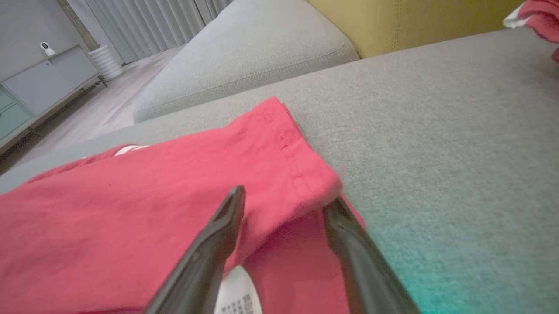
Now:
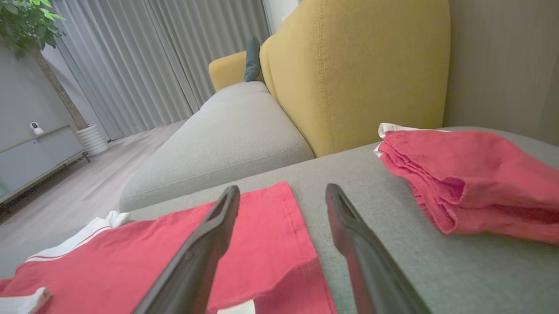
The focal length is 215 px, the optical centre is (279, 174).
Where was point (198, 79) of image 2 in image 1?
out of view
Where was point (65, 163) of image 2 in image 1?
[82, 87]
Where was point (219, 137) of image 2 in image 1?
[242, 39]
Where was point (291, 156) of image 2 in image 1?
[334, 62]
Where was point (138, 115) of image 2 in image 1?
[149, 33]
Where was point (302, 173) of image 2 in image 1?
[367, 67]
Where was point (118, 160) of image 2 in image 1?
[134, 84]
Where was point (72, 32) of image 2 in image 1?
out of view
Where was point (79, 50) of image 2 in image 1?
out of view
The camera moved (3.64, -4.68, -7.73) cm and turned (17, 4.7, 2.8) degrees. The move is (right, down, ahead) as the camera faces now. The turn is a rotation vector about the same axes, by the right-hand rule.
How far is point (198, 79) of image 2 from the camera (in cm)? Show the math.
Match in image 1: out of view, so can't triangulate
Estimated depth ≈ 340.9 cm
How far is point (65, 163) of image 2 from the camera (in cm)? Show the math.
Match in image 1: (82, 87)
Lens distortion: too large to triangulate
Estimated depth ≈ 231.8 cm
